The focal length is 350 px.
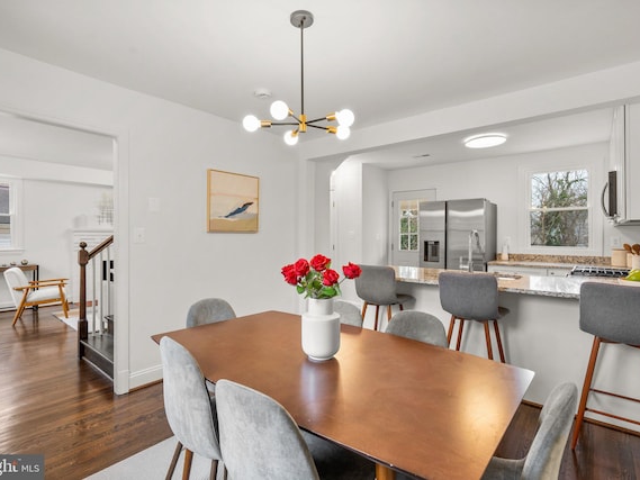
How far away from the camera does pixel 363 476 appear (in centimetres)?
119

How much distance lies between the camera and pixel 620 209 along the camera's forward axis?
8.43ft

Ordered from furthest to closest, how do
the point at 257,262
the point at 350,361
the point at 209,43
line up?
the point at 257,262 → the point at 209,43 → the point at 350,361

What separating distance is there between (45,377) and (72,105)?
2253mm

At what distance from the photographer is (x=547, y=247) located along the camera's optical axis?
4.78 meters

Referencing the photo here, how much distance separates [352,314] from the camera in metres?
2.33

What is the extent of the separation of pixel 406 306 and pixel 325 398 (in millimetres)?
2136

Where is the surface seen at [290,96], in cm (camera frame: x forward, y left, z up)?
(288, 24, 116)

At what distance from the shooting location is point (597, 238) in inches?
175

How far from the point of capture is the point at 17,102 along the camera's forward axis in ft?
7.52

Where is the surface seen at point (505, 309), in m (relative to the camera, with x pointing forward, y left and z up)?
(2.51, -1.33, -0.50)

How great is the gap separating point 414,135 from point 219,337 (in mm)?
2520

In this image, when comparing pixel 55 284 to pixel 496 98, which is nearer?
pixel 496 98

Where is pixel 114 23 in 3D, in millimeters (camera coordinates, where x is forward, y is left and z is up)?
(1935, 1109, 1171)

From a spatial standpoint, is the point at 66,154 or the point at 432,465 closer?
the point at 432,465

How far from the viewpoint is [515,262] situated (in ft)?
15.0

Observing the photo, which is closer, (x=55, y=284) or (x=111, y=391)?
(x=111, y=391)

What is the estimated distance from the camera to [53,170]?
5.88 metres

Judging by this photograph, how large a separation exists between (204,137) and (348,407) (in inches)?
115

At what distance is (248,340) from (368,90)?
2062 millimetres

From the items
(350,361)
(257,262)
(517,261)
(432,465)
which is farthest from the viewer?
(517,261)

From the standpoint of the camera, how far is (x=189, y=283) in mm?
3229

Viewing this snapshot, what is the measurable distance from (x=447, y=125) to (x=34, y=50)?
3027 mm
